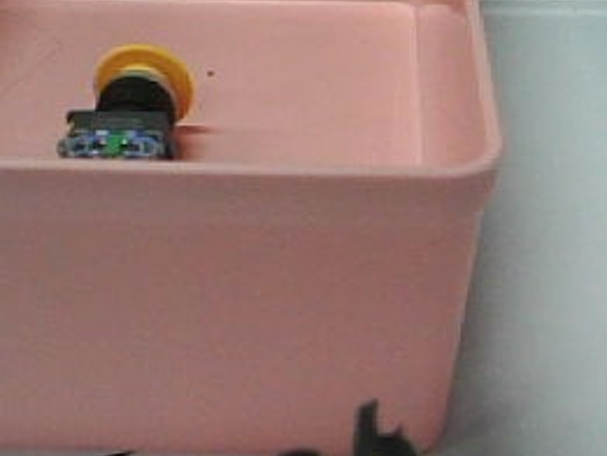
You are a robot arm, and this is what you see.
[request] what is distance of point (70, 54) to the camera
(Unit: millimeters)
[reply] 521 millimetres.
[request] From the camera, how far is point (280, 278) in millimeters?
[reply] 277 millimetres.
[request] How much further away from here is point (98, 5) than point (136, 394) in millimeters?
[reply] 259 millimetres.
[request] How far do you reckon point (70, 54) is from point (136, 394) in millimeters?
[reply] 255 millimetres.
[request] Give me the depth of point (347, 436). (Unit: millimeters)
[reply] 312 millimetres.
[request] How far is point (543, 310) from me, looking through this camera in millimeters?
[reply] 375 millimetres.
